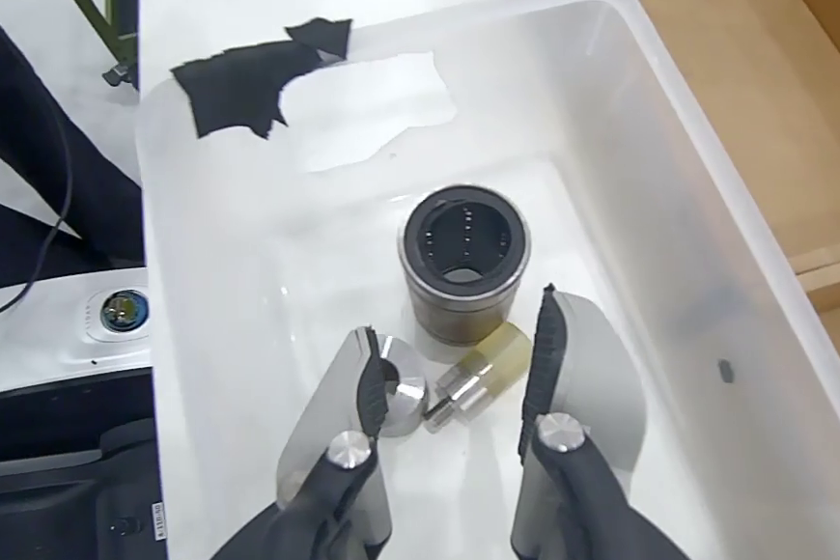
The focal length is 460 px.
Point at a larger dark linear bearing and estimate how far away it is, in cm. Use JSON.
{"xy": [464, 244], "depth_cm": 20.8}
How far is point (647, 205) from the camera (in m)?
0.209
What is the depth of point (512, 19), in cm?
17.5
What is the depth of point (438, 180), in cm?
25.6
